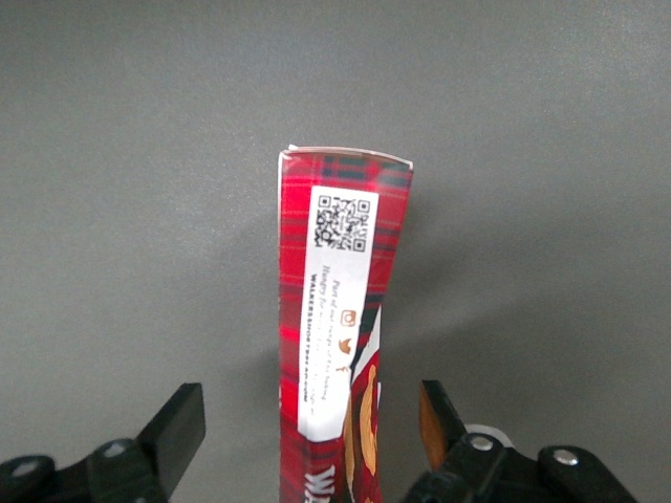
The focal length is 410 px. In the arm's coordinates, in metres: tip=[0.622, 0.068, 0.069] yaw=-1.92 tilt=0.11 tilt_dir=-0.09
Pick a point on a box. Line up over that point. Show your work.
Box: at (341, 326)
Going straight down, the gripper lands at: (308, 387)
Offset right in the picture ≈ 0.015 m
Offset up in the picture ≈ 0.035 m
Picture right, in the arm's axes = (cos(yaw), sin(yaw)) = (cos(-1.92), sin(-1.92)) = (-0.342, -0.940)
Picture up, in the arm's axes = (-sin(yaw), cos(yaw)) = (0.940, -0.342)
Move = offset right × picture right + offset up × picture up = 0.015 × (-0.342, -0.940) + 0.035 × (0.940, -0.342) = (0.028, -0.026) m
Goal = tip + move = (0.622, 0.068) + (0.028, -0.026) = (0.650, 0.042) m
Length of the move = √(0.028² + (-0.026)²) = 0.038 m
Lined up already (within 0.02 m)? 0.038 ≥ 0.02, so no
